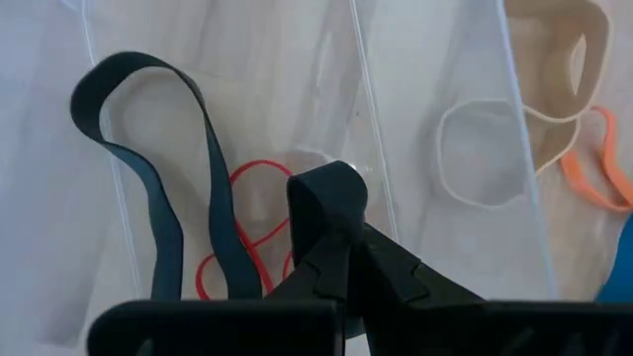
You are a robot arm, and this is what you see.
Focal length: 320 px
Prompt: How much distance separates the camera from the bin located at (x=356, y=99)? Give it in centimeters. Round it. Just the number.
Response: 15

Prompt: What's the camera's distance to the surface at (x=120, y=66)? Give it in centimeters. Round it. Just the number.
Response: 14

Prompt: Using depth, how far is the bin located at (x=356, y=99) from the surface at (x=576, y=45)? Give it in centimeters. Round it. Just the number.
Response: 10

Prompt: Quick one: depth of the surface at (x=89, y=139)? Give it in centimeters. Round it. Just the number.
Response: 14

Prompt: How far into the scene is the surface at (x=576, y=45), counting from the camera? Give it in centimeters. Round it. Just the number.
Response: 14

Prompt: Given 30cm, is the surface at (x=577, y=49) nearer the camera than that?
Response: yes

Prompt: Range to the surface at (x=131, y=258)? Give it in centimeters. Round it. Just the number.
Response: 14

